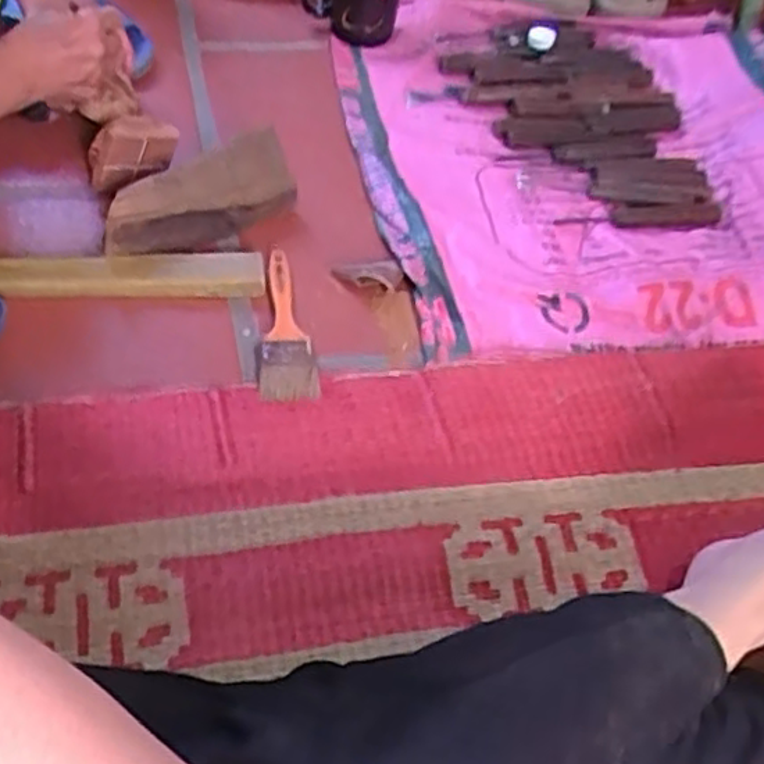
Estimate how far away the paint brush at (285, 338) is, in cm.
74.0
